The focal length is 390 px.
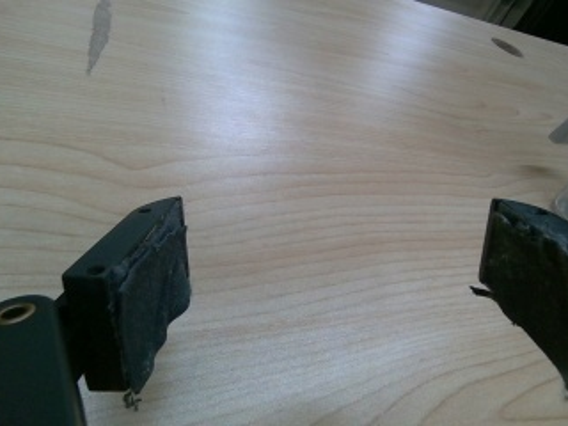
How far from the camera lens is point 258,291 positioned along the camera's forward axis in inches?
5.50

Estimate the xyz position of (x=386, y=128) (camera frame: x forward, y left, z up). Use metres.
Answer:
(0.248, -0.067, 0.055)

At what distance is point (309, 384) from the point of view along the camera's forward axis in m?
0.123

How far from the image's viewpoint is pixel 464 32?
471 millimetres

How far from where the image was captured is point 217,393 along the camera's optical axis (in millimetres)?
113

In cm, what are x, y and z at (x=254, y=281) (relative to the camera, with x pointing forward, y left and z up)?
(14.2, 1.1, -2.5)

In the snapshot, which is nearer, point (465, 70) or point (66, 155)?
point (66, 155)

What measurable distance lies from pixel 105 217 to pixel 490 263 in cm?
12.6

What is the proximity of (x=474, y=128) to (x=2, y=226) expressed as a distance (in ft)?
0.975

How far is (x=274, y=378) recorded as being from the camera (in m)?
0.120

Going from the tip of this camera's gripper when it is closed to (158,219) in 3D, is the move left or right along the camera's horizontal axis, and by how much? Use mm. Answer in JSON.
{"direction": "left", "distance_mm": 41}

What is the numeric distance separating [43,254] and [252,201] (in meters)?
0.079

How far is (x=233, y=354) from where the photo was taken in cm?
12.2

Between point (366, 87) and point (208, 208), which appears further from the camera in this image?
point (366, 87)

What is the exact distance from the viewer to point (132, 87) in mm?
196

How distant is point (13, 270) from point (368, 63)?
11.10 inches

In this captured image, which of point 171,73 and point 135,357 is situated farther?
point 171,73

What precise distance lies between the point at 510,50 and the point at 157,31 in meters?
0.461

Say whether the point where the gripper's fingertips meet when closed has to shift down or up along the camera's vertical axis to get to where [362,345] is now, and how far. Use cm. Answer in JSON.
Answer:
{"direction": "down", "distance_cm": 4.1}

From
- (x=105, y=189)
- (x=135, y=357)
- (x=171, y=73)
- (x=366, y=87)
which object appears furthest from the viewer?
(x=366, y=87)

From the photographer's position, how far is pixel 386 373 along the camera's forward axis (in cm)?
13.3

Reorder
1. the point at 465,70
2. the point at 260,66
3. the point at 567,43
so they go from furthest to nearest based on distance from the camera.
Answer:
1. the point at 567,43
2. the point at 465,70
3. the point at 260,66

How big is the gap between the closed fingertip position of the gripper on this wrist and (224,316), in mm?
47

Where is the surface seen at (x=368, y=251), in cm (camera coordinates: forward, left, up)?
(17.0, -3.8, -1.7)

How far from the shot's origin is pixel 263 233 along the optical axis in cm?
15.9

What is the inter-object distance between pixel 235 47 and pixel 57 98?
0.125 m

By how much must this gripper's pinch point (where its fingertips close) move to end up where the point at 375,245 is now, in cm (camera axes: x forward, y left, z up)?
(6.2, -2.8, -0.9)
